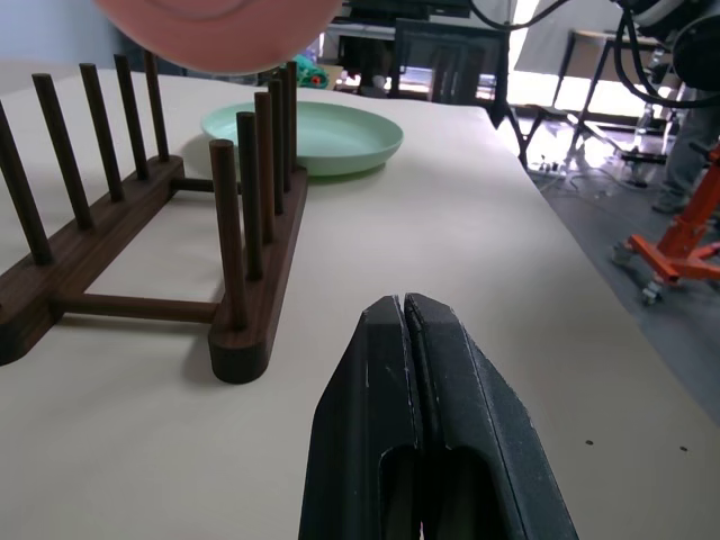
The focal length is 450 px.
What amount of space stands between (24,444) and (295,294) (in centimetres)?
13.3

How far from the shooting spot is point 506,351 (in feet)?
0.72

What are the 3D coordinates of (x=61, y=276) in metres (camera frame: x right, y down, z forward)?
(-0.148, 0.002, 0.216)

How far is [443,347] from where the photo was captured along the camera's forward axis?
0.07m

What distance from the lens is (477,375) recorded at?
71mm

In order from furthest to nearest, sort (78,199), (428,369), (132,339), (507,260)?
(507,260) > (78,199) > (132,339) > (428,369)

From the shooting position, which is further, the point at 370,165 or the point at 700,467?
the point at 370,165

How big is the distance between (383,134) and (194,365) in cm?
36.1

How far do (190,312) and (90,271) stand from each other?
77mm

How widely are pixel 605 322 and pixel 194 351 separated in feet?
0.72

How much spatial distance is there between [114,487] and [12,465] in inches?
1.48

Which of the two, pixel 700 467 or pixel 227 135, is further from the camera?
pixel 227 135

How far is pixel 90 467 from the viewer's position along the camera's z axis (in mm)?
151

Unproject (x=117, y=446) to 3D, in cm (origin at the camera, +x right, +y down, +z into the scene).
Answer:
(-8.8, 6.3, 15.9)

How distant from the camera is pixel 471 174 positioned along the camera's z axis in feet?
1.45

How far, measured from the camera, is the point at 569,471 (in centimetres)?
16.6

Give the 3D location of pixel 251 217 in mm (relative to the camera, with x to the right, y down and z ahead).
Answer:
(-50, -25, 202)

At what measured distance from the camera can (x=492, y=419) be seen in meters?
0.06

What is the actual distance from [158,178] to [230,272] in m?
0.18

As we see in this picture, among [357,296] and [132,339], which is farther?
[357,296]

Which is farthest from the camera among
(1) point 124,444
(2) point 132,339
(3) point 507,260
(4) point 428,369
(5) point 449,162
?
(5) point 449,162

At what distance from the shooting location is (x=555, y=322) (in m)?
0.24

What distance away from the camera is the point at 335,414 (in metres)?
0.07
